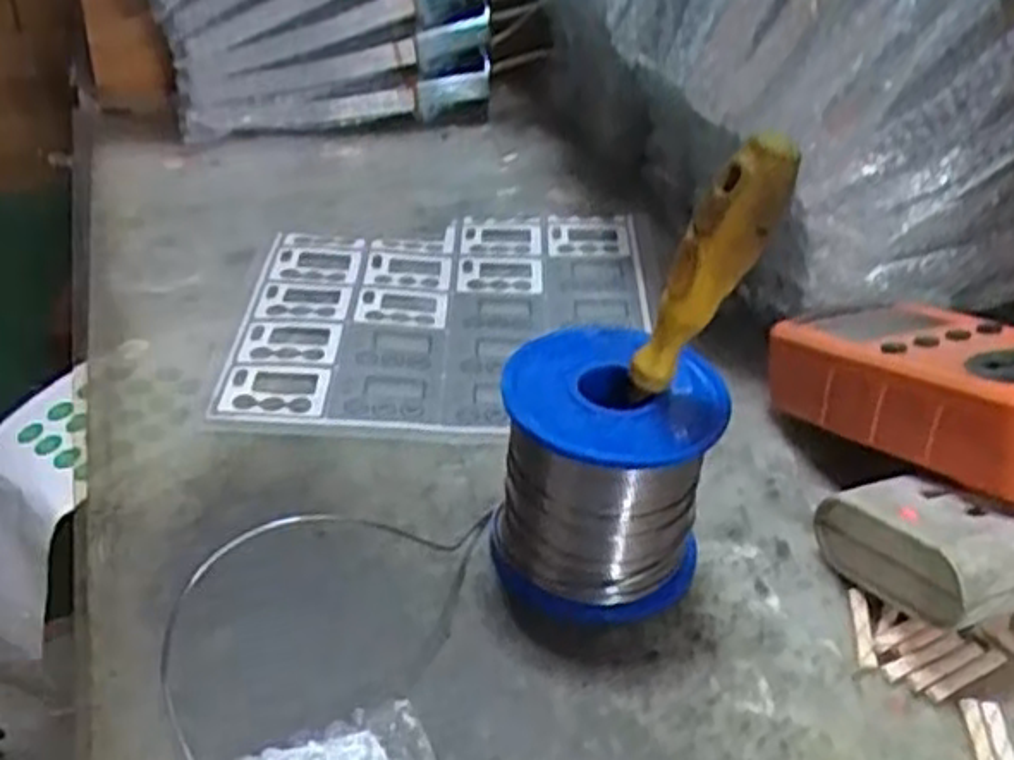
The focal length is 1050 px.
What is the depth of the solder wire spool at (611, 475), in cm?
31.8
